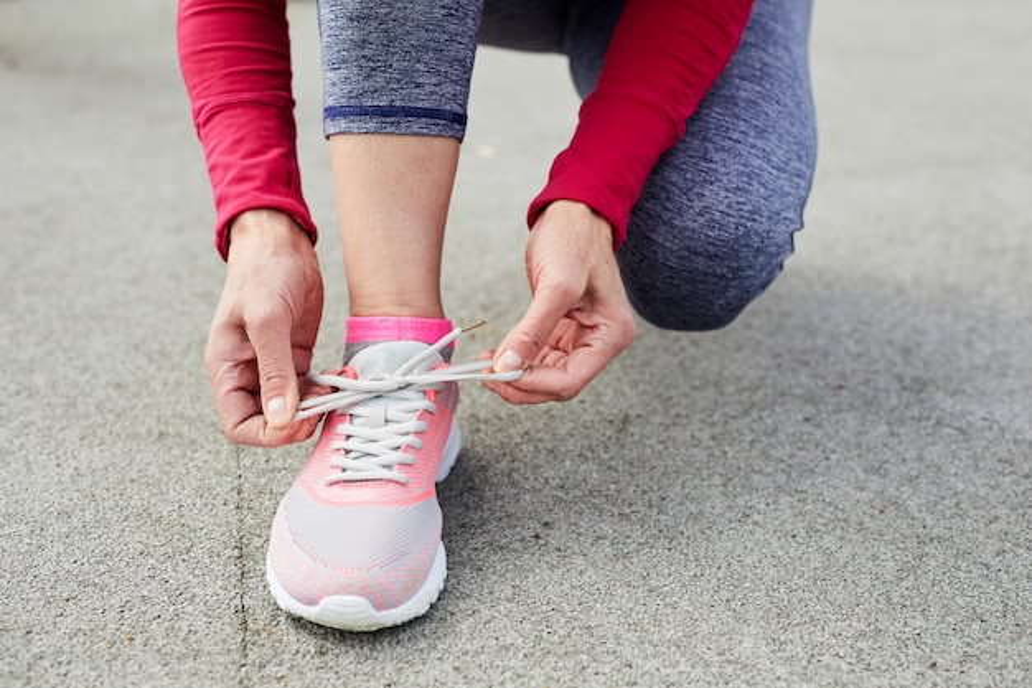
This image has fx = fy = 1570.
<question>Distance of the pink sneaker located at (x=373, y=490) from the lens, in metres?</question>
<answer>I'd estimate 0.899 metres.</answer>
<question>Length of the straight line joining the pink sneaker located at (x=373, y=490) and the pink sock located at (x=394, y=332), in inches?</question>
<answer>My estimate is 3.8 inches.</answer>
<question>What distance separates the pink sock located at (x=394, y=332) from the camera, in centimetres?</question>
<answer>It's roughly 92.8 centimetres from the lens.</answer>
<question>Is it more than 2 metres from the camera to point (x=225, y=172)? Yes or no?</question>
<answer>no</answer>
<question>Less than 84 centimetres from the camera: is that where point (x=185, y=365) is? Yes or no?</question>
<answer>no</answer>
